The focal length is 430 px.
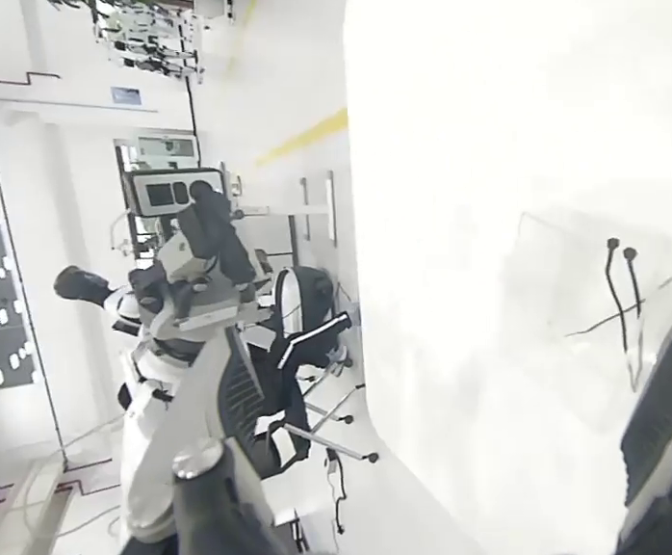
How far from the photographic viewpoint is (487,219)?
0.327 metres

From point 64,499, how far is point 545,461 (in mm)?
7737

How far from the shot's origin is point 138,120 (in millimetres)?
6272

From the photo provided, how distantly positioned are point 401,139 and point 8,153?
675.0 cm

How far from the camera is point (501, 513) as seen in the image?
12.95 inches

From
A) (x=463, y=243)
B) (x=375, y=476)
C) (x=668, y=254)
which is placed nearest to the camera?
(x=668, y=254)

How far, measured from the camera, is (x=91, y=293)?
2.742 m

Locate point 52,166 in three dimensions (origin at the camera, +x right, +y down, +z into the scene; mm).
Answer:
(-3142, -1272, 6168)

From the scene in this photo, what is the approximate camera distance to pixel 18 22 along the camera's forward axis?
577.2 cm

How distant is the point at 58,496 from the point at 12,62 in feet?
17.097

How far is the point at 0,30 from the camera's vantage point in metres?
5.767

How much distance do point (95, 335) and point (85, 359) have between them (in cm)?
34.5

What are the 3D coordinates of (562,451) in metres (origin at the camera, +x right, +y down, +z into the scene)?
(0.155, 0.120, 0.260)

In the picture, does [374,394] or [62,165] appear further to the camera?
[62,165]

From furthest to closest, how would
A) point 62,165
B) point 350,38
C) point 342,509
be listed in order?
point 62,165 > point 342,509 > point 350,38

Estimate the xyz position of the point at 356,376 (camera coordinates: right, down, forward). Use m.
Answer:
(0.154, 0.599, 2.608)

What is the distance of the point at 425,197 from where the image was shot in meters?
0.424

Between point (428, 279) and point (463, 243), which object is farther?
point (428, 279)

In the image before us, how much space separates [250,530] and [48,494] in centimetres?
779.6

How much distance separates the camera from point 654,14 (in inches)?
7.20

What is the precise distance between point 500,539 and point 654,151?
0.325 m

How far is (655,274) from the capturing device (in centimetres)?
18.8
